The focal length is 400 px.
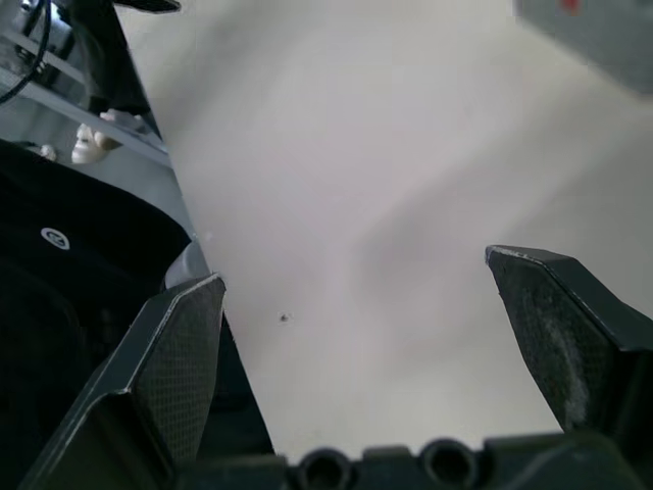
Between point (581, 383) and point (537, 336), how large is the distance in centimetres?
1.4

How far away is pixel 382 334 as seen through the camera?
0.536 ft

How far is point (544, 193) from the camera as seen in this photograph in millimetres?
151

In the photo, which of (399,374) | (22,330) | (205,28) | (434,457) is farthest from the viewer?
(205,28)

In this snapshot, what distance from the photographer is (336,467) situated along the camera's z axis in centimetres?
5.8

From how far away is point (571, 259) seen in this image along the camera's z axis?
7.8 centimetres

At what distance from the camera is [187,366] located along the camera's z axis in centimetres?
7.7

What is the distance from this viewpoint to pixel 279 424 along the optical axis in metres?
0.17

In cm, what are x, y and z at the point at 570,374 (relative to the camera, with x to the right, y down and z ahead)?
(4.3, 2.3, 6.9)

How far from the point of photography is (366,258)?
18.0 centimetres

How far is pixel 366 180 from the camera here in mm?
193

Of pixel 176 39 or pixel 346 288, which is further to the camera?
pixel 176 39

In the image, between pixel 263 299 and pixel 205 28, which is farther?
pixel 205 28

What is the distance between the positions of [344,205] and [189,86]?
0.17 meters

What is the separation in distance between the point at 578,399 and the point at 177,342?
0.07m

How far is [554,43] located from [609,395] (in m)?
0.16

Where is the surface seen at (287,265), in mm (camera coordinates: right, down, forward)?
(-20, 12, 200)

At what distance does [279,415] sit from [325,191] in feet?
0.36

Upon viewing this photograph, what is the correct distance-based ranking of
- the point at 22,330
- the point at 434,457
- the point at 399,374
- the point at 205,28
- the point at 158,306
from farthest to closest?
1. the point at 205,28
2. the point at 22,330
3. the point at 399,374
4. the point at 158,306
5. the point at 434,457

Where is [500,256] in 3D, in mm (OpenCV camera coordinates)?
(43, 4, 98)

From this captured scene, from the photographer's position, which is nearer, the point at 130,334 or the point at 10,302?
the point at 130,334

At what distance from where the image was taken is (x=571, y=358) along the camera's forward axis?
0.226 ft

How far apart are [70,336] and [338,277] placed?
0.594ft
